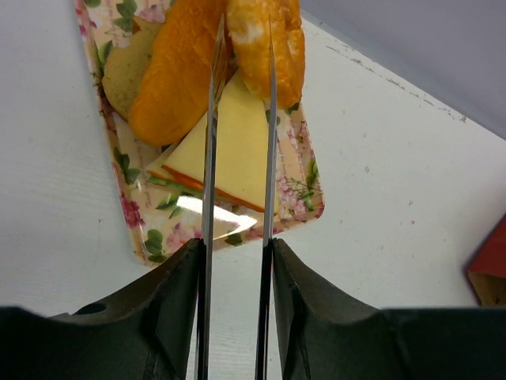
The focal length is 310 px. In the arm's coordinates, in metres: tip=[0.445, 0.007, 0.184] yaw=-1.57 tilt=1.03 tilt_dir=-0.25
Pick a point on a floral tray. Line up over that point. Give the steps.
Floral tray: at (162, 215)
Where the gripper would land: (181, 238)
Gap right in the image ≈ -0.019 m
Gap up in the image ≈ 0.022 m
Image right, in the arm's axes = (cos(yaw), sin(yaw)) = (cos(-1.57), sin(-1.57)) = (0.001, -1.000)
Image up, in the arm's axes = (-sin(yaw), cos(yaw)) = (1.000, 0.001)
Move = gap right * image right + gap up * image up = -0.019 * (0.001, -1.000) + 0.022 * (1.000, 0.001) = (0.022, 0.019) m
Goal = tip + move = (0.445, 0.007) + (0.022, 0.019) = (0.467, 0.026) m
Length of the move = sqrt(0.022^2 + 0.019^2) = 0.029 m
Lined up to begin with (within 0.02 m)? 0.029 >= 0.02, so no
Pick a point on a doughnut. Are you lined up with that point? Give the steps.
Doughnut: at (247, 15)
Where the gripper would land: (181, 238)
Gap right in the image ≈ 0.024 m
Gap up in the image ≈ 0.169 m
Image right, in the arm's axes = (cos(yaw), sin(yaw)) = (cos(-1.57), sin(-1.57)) = (0.001, -1.000)
Image up, in the arm's axes = (-sin(yaw), cos(yaw)) = (1.000, 0.001)
Move = gap right * image right + gap up * image up = 0.024 * (0.001, -1.000) + 0.169 * (1.000, 0.001) = (0.169, -0.024) m
Goal = tip + move = (0.445, 0.007) + (0.169, -0.024) = (0.614, -0.017) m
Length of the move = sqrt(0.169^2 + (-0.024)^2) = 0.171 m
Lined up (within 0.02 m)? 0.171 >= 0.02, so no
